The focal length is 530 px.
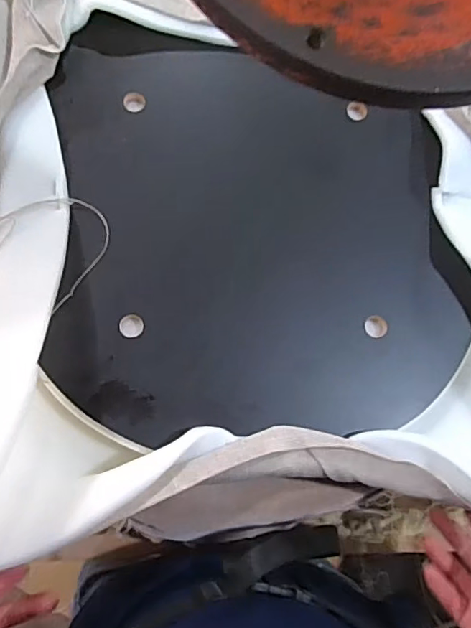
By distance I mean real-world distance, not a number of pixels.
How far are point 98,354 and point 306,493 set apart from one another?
0.779 feet

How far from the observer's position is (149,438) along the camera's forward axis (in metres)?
0.427

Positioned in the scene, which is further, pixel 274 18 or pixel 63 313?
pixel 63 313

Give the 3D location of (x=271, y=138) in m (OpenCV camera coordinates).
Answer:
(0.034, -0.175, 0.537)

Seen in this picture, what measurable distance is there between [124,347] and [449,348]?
0.967ft

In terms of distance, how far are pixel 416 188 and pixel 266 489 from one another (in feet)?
1.069

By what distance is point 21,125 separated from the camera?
1.553 ft

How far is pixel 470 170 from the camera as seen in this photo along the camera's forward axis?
0.534 meters

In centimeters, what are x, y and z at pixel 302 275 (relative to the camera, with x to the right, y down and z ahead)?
(6.3, -3.5, 50.8)

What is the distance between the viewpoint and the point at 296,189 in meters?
0.529

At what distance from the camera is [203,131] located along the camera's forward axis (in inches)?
20.62

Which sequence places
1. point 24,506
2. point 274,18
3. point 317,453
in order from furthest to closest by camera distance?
1. point 317,453
2. point 24,506
3. point 274,18

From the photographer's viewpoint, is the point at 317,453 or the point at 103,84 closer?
the point at 317,453

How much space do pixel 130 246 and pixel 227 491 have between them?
0.247 m

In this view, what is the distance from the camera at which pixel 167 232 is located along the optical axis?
491 millimetres

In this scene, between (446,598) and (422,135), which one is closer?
(446,598)

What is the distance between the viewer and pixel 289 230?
0.519 metres

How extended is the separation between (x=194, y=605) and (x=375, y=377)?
245 mm

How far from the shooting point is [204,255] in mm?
496

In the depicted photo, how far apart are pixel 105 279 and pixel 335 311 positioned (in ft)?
0.702

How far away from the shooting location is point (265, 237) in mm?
513

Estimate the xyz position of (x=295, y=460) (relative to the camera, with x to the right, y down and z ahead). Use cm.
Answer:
(5.0, 12.4, 44.4)

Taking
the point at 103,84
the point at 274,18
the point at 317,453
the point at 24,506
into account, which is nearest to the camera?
the point at 274,18
